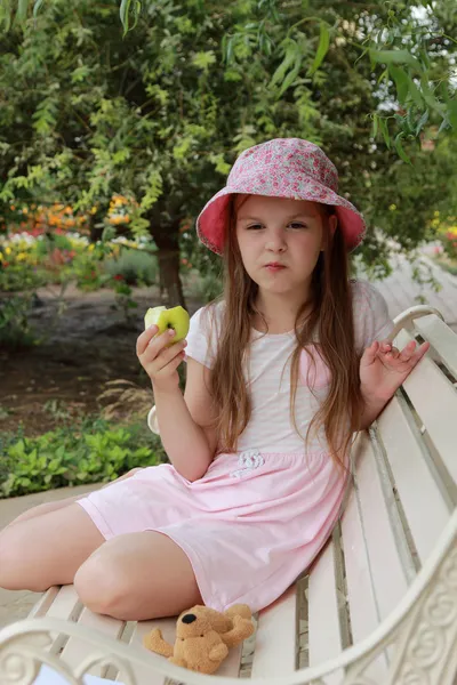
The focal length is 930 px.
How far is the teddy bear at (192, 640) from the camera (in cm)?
180.2
